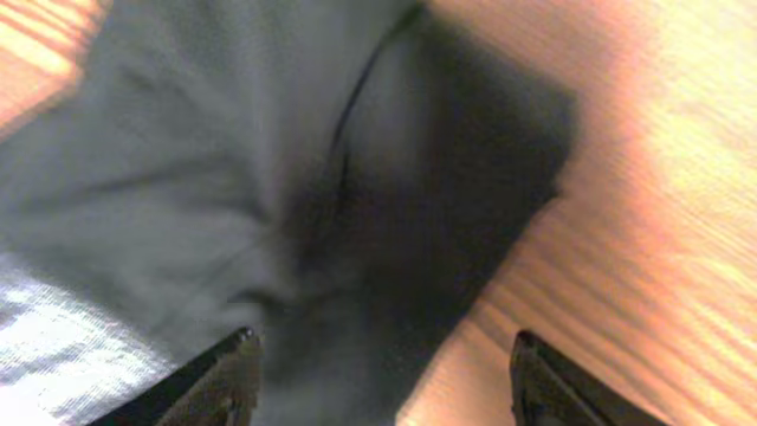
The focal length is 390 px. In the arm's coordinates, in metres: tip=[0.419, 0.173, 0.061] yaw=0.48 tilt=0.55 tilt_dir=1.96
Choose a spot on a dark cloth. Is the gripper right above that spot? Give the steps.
Dark cloth: at (282, 179)
Where the gripper would land: (370, 305)
Error right in the image ≈ -0.040 m
Error up in the image ≈ 0.055 m
Image right, in the arm's axes = (cos(yaw), sin(yaw)) = (cos(0.48), sin(0.48)) = (0.887, 0.462)
Image up, in the arm's axes = (-sin(yaw), cos(yaw)) = (-0.462, 0.887)
Move = error right × image right + error up × image up = -0.040 × (0.887, 0.462) + 0.055 × (-0.462, 0.887) = (-0.061, 0.030) m
Goal = tip + move = (0.419, 0.173) + (-0.061, 0.030) = (0.358, 0.203) m
Length of the move = √((-0.061)² + 0.030²) = 0.068 m
Lined up (within 0.02 m)? 0.068 ≥ 0.02, so no
